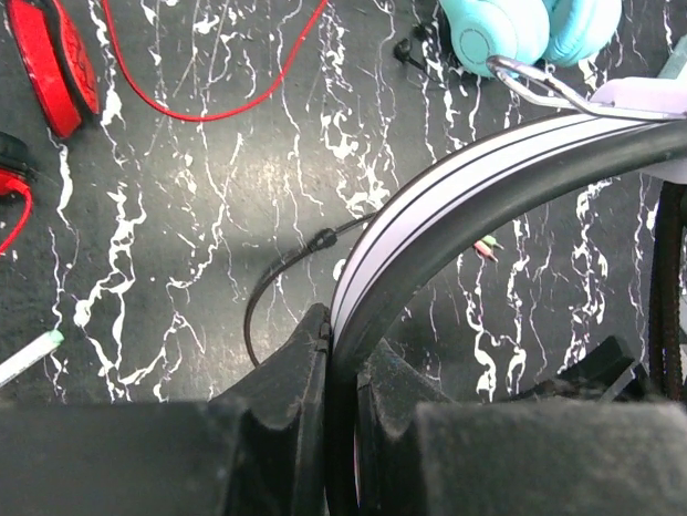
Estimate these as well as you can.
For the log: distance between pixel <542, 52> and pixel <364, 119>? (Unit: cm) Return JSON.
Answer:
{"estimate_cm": 19.5}
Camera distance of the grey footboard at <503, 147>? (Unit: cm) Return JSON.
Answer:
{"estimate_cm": null}
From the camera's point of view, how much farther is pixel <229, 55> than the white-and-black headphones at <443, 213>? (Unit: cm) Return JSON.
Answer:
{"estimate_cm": 30.6}
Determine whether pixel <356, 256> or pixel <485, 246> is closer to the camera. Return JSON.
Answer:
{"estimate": "pixel <356, 256>"}
